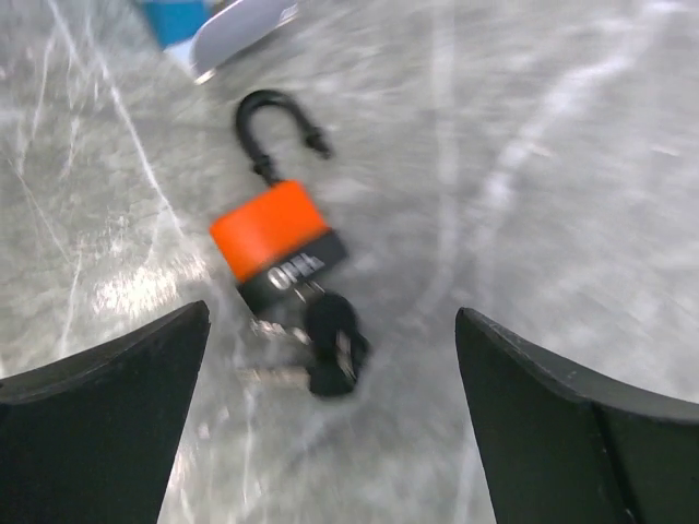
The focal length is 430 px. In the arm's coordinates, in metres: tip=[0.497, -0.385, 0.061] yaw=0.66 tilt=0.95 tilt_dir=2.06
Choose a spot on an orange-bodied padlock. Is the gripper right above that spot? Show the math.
Orange-bodied padlock: at (277, 245)
Going straight down, the gripper lands at: (319, 310)
Error right in the image ≈ -0.017 m
Error up in the image ≈ 0.026 m
Image right, in the arm's axes = (cos(yaw), sin(yaw)) = (cos(0.66), sin(0.66)) = (0.790, 0.613)
Image up, in the arm's axes = (-sin(yaw), cos(yaw)) = (-0.613, 0.790)
Move = error right · image right + error up · image up = -0.017 · (0.790, 0.613) + 0.026 · (-0.613, 0.790) = (-0.029, 0.010) m
Goal = tip + move = (0.497, -0.385) + (-0.029, 0.010) = (0.468, -0.375) m
Length of the move = √((-0.029)² + 0.010²) = 0.031 m
Lined up (within 0.02 m)? 0.031 ≥ 0.02, so no
